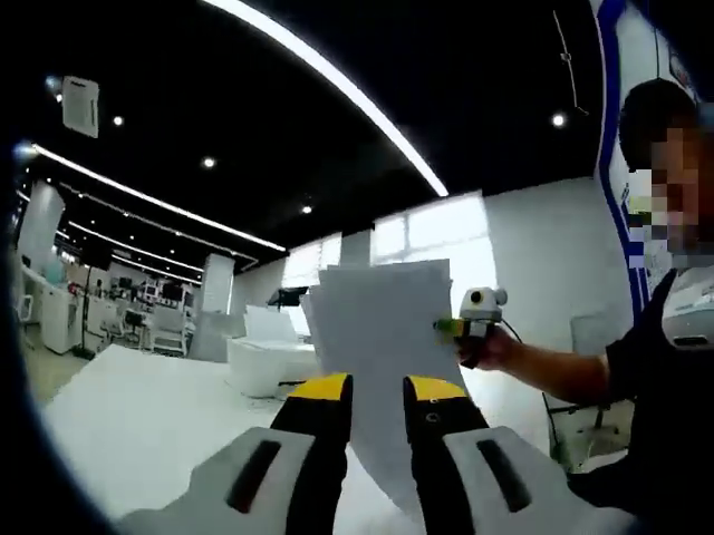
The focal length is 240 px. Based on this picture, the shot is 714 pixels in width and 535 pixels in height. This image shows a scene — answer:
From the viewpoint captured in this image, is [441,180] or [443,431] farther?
[441,180]

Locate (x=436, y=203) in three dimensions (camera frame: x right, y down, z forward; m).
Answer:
(0.868, -0.875, 3.069)

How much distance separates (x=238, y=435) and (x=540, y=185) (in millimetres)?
3253

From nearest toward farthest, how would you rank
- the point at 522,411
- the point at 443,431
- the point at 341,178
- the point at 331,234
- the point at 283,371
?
the point at 443,431
the point at 522,411
the point at 283,371
the point at 341,178
the point at 331,234

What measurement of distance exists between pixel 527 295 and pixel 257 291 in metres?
5.754

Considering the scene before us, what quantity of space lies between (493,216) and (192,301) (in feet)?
21.988

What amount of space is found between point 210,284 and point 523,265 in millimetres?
6041

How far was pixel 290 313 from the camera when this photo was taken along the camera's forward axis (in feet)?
14.316

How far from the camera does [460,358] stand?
38.3 centimetres

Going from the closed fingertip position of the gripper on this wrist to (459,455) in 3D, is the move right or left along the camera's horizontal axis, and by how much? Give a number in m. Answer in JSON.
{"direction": "right", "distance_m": 0.027}

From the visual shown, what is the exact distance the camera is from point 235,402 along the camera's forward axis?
16.73 inches

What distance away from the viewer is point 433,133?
2.171 meters

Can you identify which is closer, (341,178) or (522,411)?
(522,411)

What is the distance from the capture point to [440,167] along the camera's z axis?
2.663 meters

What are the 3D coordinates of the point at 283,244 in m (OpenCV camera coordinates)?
(-1.949, -0.489, 4.840)

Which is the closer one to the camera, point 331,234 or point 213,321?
point 213,321

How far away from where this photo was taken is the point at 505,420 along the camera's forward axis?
353mm

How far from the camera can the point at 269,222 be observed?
4.103m

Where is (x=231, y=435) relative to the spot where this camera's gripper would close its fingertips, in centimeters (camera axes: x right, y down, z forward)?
(-23.5, 23.1, 13.7)

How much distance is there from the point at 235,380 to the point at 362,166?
9.130ft

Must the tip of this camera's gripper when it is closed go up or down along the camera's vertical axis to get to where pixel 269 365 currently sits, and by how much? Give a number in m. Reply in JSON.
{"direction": "down", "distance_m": 0.195}

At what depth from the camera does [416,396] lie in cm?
8.8

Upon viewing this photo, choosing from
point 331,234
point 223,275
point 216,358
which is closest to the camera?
point 216,358

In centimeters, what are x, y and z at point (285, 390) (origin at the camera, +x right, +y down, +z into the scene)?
(-25.6, 35.7, 57.7)

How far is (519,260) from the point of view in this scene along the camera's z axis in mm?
2226

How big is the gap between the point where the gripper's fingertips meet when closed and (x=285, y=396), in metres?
0.562

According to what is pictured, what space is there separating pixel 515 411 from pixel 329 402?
539mm
